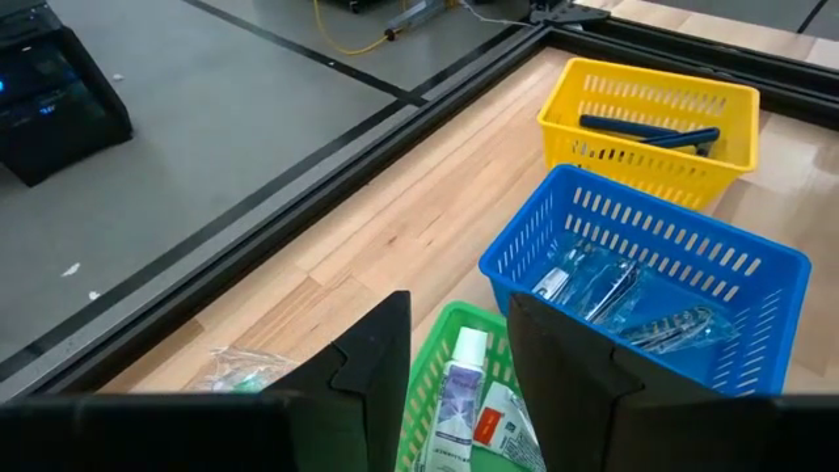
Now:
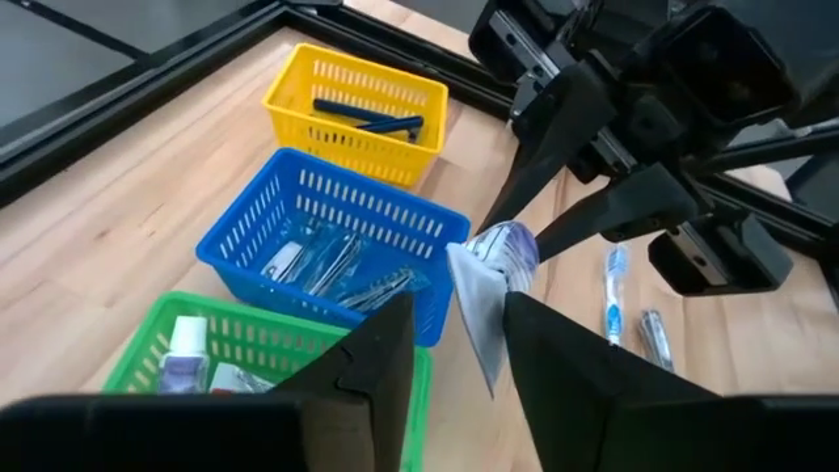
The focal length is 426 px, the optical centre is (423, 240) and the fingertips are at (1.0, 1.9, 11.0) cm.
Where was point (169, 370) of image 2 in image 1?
[453, 379]
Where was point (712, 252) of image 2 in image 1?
out of view
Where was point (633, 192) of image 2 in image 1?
out of view
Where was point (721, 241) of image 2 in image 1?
out of view
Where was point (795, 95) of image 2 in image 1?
out of view
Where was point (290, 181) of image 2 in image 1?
[563, 199]
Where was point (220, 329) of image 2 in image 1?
[496, 347]
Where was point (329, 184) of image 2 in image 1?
[608, 204]
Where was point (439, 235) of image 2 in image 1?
[753, 274]
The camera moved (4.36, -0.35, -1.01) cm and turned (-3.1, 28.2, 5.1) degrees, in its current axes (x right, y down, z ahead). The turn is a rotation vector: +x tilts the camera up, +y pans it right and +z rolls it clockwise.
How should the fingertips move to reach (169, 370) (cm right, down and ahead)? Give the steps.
In image 1: (453, 379)
Lens distortion: small
With the camera's turn undone = (453, 379) rotated by (3.1, -28.2, -5.1) degrees = (246, 371)
Shift in x = 246 - 169 = 77 px
Pixels from centre = 246 - 423 = -177 px
Depth = (focal length * move right - pixels from centre * move ahead) / shift = (426 * 4.36 - (-177) * (-1.01)) / 77 = (1857.36 - 178.77) / 77 = 1678.59 / 77 = 21.8 cm
Right of the camera = (x - centre x) * depth / focal length = (169 - 423) * 21.8 / 426 = -13.0 cm
Down from the camera = (y - centre y) * depth / focal length = (370 - 240) * 21.8 / 426 = 6.7 cm
From the fingertips = (right, down, depth) - fingertips = (-13.0, 6.7, 21.8) - (1.0, 1.9, 11.0) = (-14.0, 4.8, 10.8) cm
Is that point where the fingertips would close? no
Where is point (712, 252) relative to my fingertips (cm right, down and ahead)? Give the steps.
In image 1: out of view, so can't triangulate
Estimated depth: about 19.8 cm
Right of the camera: about 13.6 cm
Down from the camera: about 0.6 cm
From the fingertips = (right, down, depth) - fingertips = (13.6, 0.6, 19.8) - (1.0, 1.9, 11.0) = (12.6, -1.3, 8.8) cm
Is that point where the fingertips would close? no
